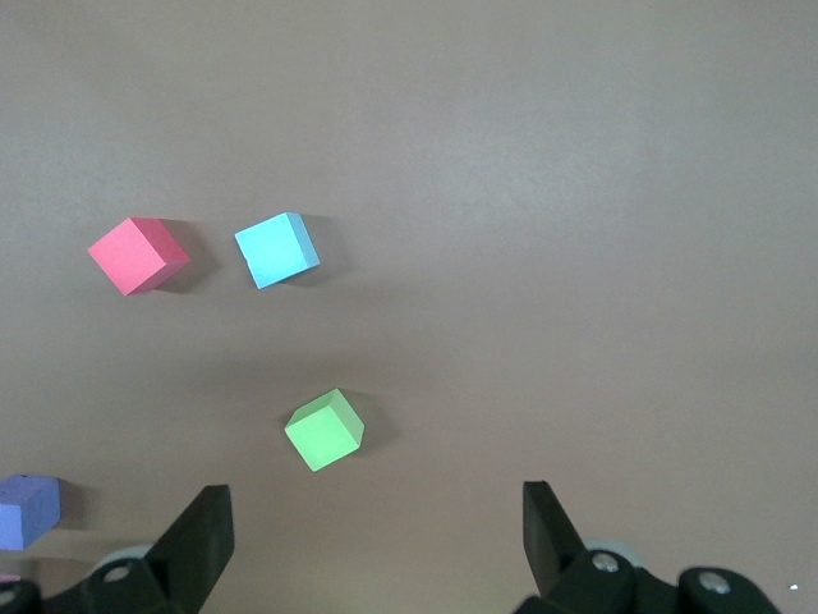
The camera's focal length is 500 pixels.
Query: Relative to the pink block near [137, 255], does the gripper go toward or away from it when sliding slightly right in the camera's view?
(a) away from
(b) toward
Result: (a)
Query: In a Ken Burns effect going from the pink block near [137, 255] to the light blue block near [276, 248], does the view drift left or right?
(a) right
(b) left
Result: (a)
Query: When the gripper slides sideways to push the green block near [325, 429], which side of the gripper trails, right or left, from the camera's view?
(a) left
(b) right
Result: (b)
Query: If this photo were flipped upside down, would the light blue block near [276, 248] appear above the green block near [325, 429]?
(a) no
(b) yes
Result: (a)
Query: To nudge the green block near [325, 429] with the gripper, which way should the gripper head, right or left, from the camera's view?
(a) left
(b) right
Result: (a)
